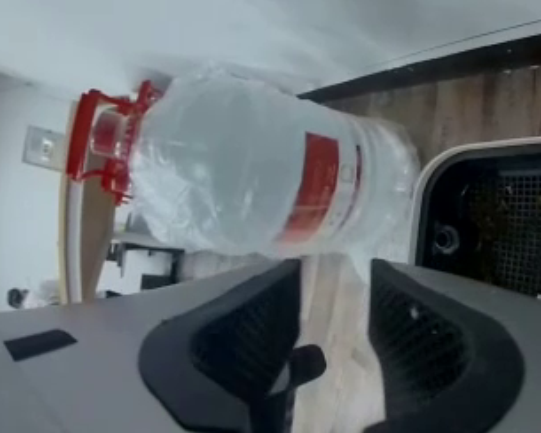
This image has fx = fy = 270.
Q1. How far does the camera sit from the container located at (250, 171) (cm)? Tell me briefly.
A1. Approximately 33 centimeters.

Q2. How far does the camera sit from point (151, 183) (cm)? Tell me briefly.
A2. Approximately 34 centimeters.

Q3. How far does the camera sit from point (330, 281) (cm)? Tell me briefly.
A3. Approximately 67 centimeters.

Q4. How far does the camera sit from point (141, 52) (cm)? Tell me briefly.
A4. Approximately 67 centimeters.

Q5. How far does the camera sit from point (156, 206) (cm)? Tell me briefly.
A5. Approximately 36 centimeters.

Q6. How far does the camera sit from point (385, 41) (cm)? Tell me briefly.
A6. Approximately 32 centimeters.

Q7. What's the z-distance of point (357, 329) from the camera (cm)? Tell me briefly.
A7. I'd estimate 60 centimeters.

